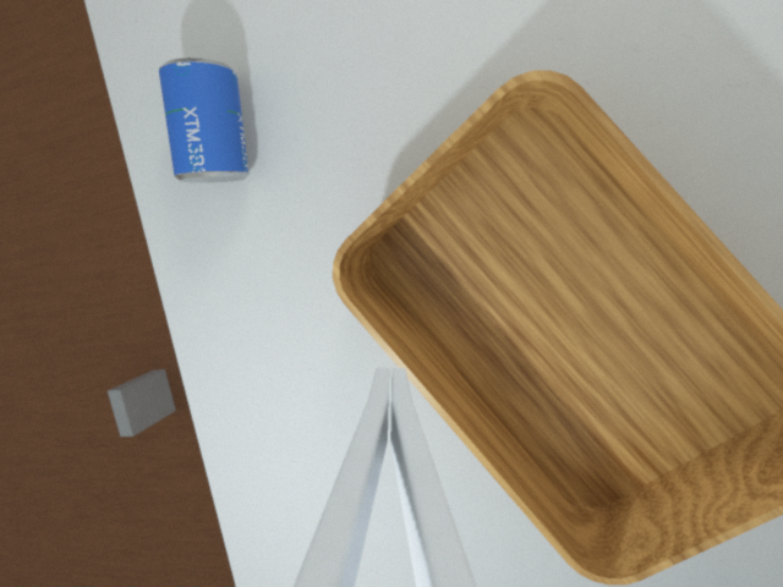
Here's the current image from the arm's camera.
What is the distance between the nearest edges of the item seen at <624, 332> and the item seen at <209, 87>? 14.7 centimetres
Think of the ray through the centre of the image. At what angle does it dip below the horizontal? 71°
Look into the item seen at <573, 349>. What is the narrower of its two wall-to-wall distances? 23.4 centimetres
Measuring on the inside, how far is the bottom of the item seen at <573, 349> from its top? 9.3 centimetres
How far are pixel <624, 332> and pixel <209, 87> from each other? 46.1 centimetres
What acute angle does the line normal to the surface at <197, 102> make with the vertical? 29°
